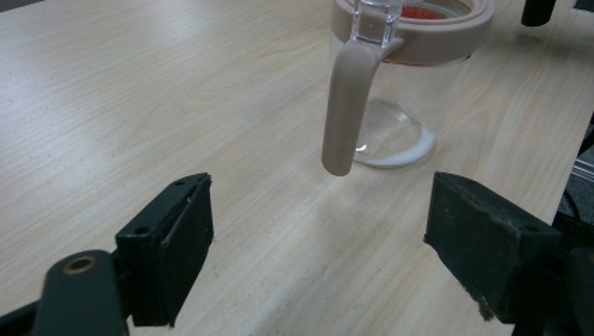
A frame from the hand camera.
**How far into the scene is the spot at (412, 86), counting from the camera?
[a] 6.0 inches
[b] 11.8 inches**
a

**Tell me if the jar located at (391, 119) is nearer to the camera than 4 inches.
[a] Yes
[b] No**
b

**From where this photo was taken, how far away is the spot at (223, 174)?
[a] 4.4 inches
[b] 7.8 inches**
b

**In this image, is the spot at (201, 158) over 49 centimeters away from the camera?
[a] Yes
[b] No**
b

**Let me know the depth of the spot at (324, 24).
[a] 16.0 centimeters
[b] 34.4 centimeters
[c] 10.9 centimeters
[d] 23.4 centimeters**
b

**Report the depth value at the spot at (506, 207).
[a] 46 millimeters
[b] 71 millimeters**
b

